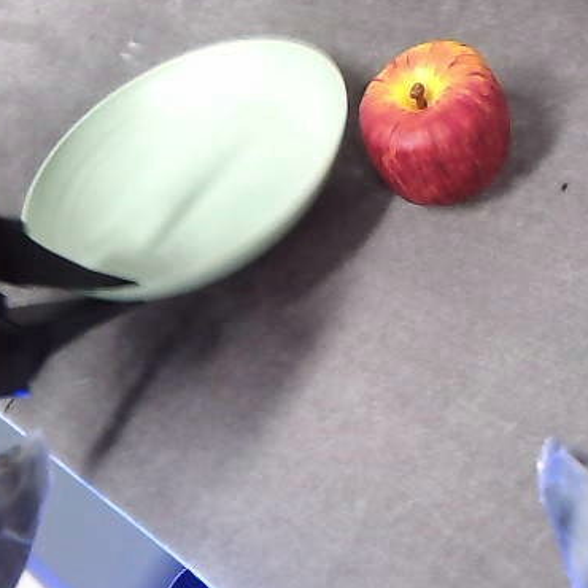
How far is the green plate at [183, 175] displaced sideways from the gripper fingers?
left by 6.8 centimetres
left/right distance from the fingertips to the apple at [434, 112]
right by 6.1 centimetres
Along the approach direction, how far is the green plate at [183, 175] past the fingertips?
31.1 centimetres
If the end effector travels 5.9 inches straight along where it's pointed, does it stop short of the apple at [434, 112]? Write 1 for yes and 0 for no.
1
